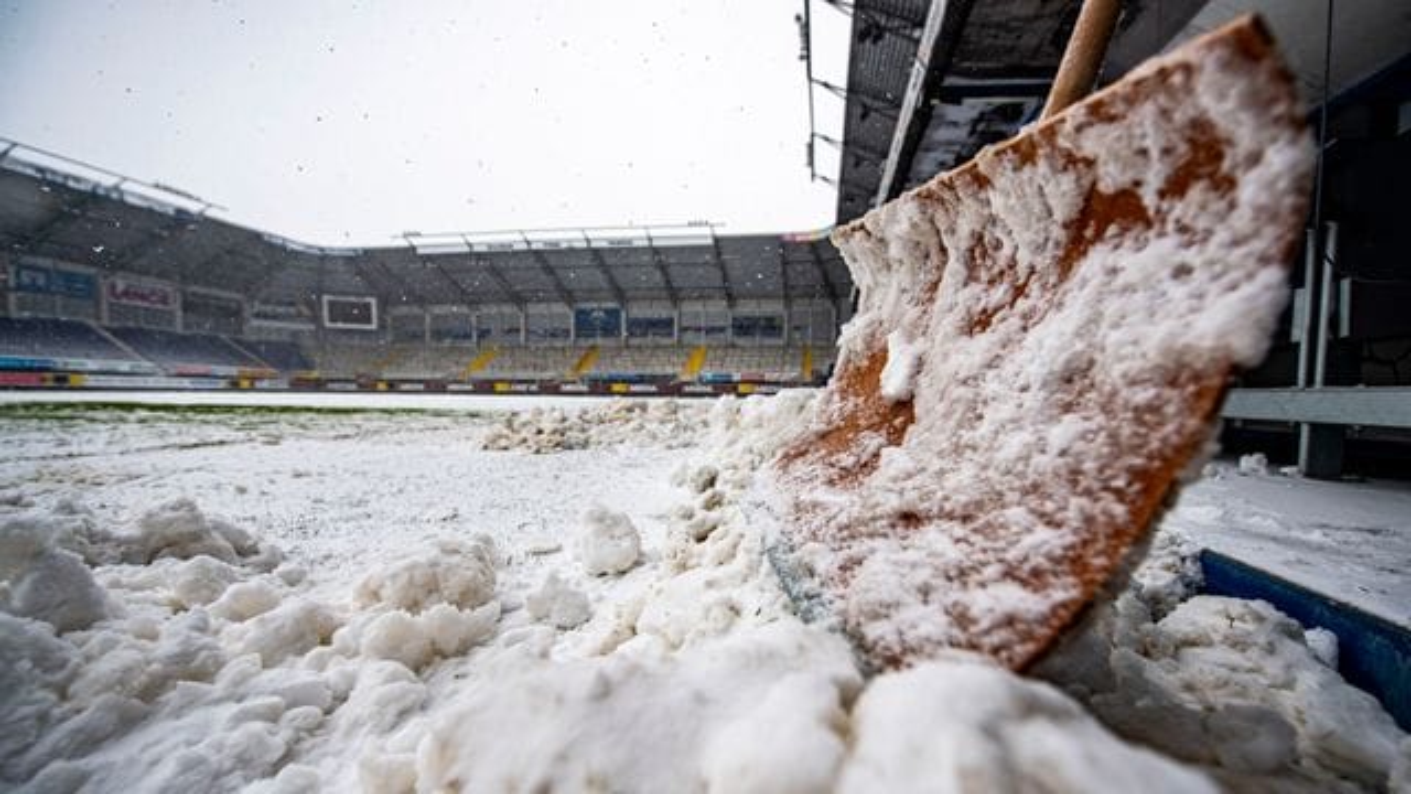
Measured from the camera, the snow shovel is 44.9 centimetres away.
